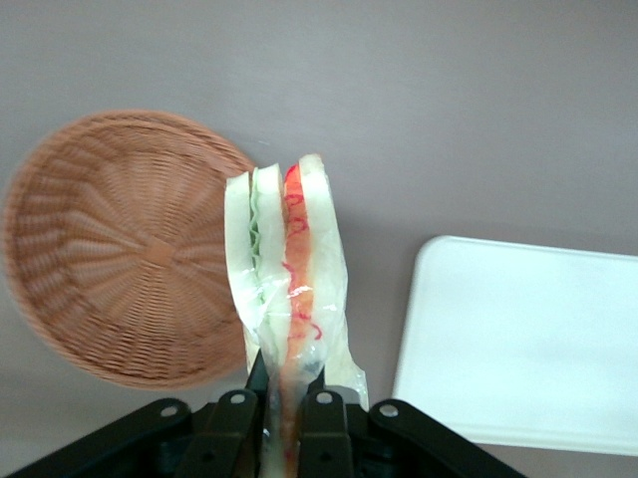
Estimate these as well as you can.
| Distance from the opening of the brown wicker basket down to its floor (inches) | 1.7 |
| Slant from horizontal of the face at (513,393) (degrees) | 0 |
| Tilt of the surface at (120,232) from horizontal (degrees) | 1 |
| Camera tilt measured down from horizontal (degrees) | 78 |
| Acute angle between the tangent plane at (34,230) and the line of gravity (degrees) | 32 |
